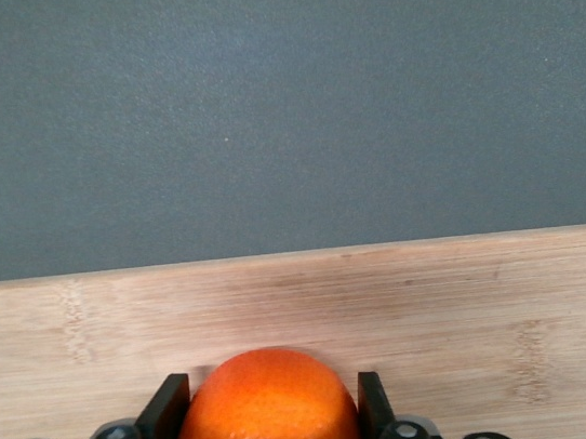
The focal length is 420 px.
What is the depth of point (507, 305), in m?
0.17
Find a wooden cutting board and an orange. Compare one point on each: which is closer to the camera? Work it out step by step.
Wooden cutting board: at (509, 333), depth ≈ 16.9 cm
Orange: at (269, 435), depth ≈ 12.2 cm
Depths: 12.2 < 16.9
Closer to the camera: orange
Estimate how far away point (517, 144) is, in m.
0.17
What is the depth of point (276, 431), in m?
0.12
